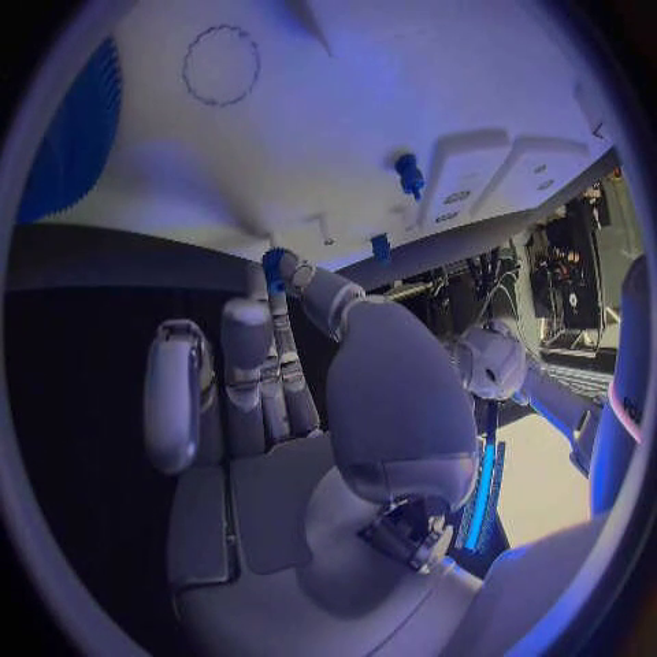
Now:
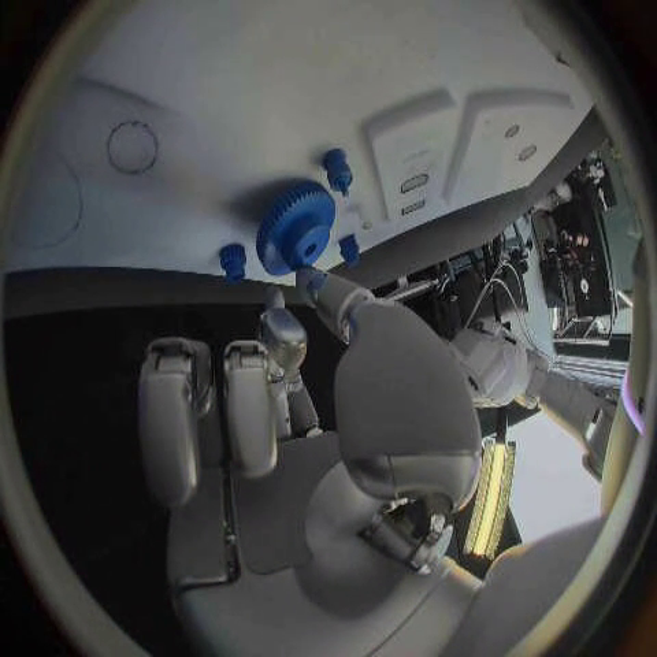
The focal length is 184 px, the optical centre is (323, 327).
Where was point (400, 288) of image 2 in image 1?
[395, 287]
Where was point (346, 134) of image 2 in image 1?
[423, 147]
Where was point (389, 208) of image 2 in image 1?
[427, 215]
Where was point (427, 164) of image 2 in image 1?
[474, 184]
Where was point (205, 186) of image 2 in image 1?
[285, 153]
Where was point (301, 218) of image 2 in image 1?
moved
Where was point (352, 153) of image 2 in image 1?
[423, 163]
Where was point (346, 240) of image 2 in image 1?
[379, 238]
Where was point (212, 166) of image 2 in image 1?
[304, 132]
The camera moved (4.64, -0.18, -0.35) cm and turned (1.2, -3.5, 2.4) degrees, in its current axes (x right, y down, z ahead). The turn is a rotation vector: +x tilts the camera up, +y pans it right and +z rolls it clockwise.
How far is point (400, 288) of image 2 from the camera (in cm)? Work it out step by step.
Same point in image 1: (395, 287)
Lens distortion: small
With the camera's turn undone = (395, 287) rotated by (-1.2, 3.5, -2.4) degrees = (406, 287)
Disparity in x = 406 − 400 = 6 px, too small to triangulate
Estimated depth ≈ 154.9 cm
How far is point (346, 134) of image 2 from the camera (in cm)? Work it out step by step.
Same point in image 1: (423, 147)
Lens distortion: too large to triangulate
Estimated depth ≈ 7.6 cm
